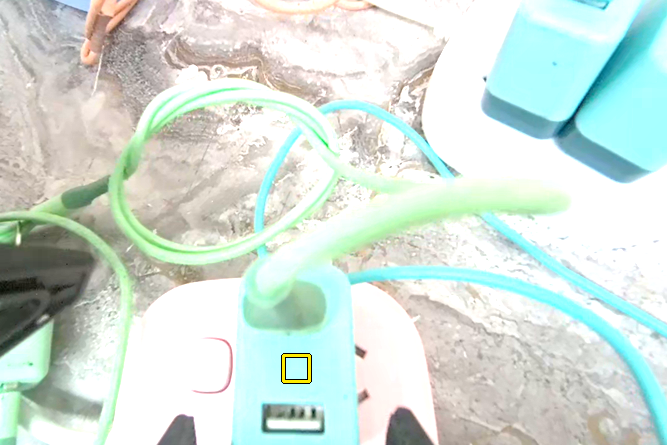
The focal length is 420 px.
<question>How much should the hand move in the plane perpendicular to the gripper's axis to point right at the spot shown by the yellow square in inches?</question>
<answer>right 0.2 and up 0.8</answer>
